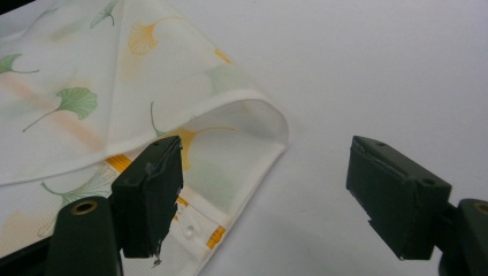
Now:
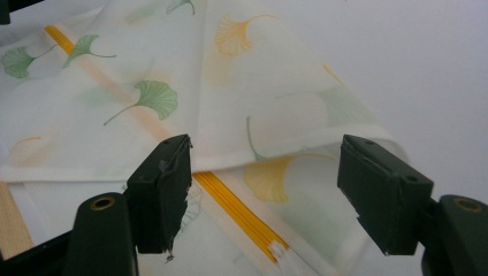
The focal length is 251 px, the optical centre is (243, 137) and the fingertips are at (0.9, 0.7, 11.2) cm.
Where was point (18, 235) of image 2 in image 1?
out of view
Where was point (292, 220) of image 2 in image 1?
[194, 182]
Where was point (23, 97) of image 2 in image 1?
out of view
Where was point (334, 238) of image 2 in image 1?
[229, 192]
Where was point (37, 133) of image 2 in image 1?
out of view
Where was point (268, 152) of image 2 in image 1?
[166, 127]
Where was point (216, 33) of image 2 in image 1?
[129, 38]
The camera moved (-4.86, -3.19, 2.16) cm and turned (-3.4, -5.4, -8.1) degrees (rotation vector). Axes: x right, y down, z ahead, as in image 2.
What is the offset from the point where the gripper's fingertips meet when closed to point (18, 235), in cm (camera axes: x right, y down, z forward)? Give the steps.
Match in image 1: out of view, so can't triangulate
Depth by eye ~ 16.3 cm
Right of the camera = (x - centre x) * depth / focal length = (18 - 243) * 16.3 / 251 = -14.6 cm
Down from the camera = (y - centre y) * depth / focal length = (235 - 137) * 16.3 / 251 = 6.4 cm
Offset = (right, down, depth) - fingertips = (-14.6, 6.4, 16.3) - (0.9, 0.7, 11.2) = (-15.5, 5.7, 5.1) cm
If I closed now, would that point be between the fingertips? no
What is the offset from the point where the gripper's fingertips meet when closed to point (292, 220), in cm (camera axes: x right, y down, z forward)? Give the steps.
Match in image 1: (194, 182)
Lens distortion: small
Without the rotation = (194, 182) rotated by (3.4, 5.4, 8.1) degrees = (214, 161)
Parallax in x = 214 - 292 = -78 px
Pixels from centre = 214 - 243 = -29 px
Depth = (focal length * move right - pixels from centre * move ahead) / parallax = (251 * (-4.86) - (-29) * 2.16) / (-78) = (-1219.86 - (-62.64)) / (-78) = -1157.22 / (-78) = 14.8 cm
Right of the camera = (x - centre x) * depth / focal length = (292 - 243) * 14.8 / 251 = 2.9 cm
Down from the camera = (y - centre y) * depth / focal length = (220 - 137) * 14.8 / 251 = 4.9 cm
Offset = (right, down, depth) - fingertips = (2.9, 4.9, 14.8) - (0.9, 0.7, 11.2) = (2.0, 4.2, 3.6) cm
If I closed now, would that point be between the fingertips? no
